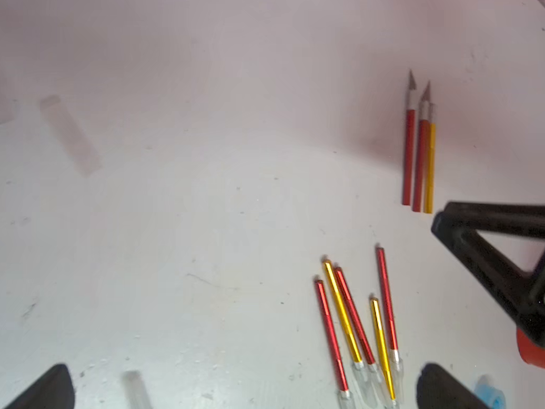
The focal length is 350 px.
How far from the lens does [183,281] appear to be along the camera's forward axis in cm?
23.5

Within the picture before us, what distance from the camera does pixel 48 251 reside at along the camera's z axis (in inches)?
7.33

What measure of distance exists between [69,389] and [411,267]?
1.173 feet

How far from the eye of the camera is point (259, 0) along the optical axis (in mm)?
269

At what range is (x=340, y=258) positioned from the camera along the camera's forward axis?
1.069ft

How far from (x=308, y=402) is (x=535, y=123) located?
1.803 feet

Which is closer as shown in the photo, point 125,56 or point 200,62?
point 125,56

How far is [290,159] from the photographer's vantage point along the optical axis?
0.950 feet

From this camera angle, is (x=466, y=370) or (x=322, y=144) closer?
(x=322, y=144)

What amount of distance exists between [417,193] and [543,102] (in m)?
0.390

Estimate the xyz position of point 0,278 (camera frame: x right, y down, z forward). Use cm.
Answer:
(-14.1, 3.6, 17.3)

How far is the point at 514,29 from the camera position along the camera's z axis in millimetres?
545

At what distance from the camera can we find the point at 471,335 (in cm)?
46.5

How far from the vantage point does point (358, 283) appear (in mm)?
340

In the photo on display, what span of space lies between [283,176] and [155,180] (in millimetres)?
105

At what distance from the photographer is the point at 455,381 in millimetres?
90

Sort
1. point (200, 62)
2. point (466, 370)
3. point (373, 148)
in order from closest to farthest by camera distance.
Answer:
point (200, 62)
point (373, 148)
point (466, 370)

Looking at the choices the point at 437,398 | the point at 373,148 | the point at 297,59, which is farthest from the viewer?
the point at 373,148

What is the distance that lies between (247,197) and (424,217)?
0.232m

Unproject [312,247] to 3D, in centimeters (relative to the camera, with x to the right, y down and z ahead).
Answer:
(3.3, 3.3, 30.6)

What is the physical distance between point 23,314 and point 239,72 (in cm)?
19.8

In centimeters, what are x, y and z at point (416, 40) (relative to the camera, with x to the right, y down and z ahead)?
(15.8, -17.0, 39.6)

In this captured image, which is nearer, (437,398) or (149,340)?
(437,398)
